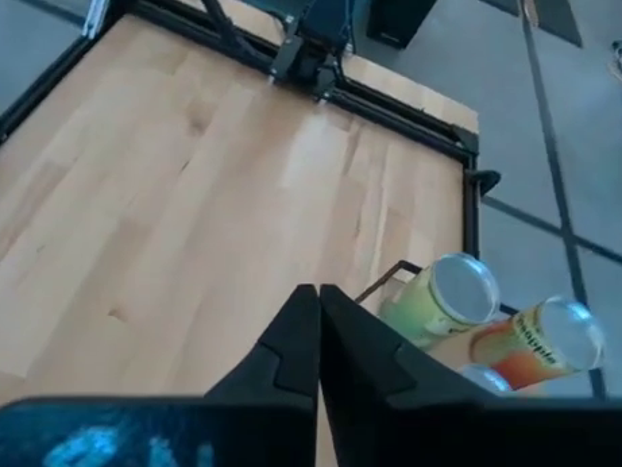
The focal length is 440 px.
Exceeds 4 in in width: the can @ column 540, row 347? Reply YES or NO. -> NO
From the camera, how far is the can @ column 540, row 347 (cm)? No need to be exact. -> Around 39 cm.
